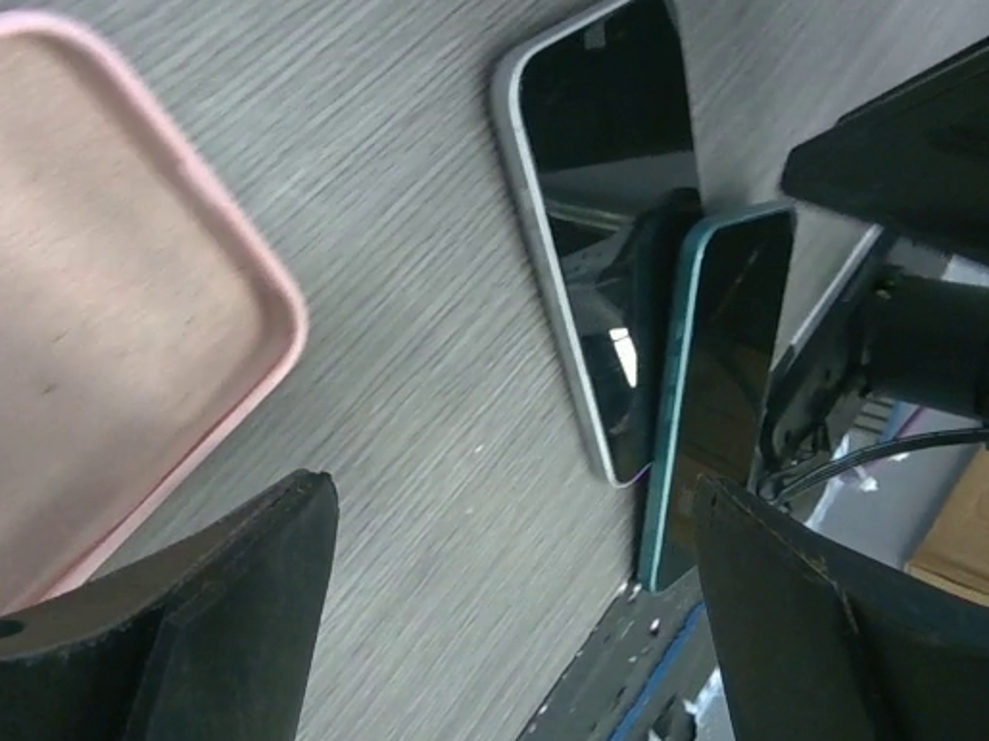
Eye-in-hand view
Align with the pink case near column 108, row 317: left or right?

Left

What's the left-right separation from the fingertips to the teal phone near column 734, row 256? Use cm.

Right by 7.2 centimetres

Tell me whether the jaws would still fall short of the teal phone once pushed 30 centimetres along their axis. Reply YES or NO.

NO

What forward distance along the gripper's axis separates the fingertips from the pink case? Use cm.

1.8 centimetres

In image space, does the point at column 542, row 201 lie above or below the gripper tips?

Above

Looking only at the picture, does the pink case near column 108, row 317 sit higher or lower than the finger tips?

Higher

